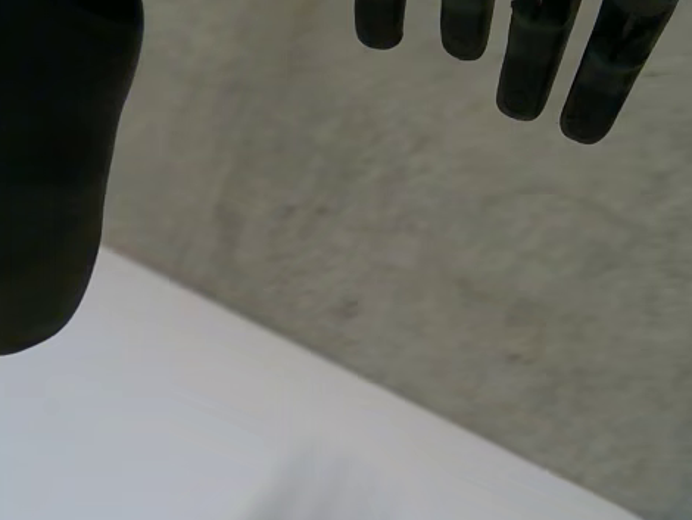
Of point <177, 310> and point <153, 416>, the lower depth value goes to point <153, 416>.
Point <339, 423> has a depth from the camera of 60 cm.
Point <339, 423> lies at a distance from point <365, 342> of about 13 cm.
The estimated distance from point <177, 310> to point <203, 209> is 13 cm.
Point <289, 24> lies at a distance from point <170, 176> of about 23 cm.
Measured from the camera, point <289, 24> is 66 cm away.
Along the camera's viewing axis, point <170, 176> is 72 cm out.
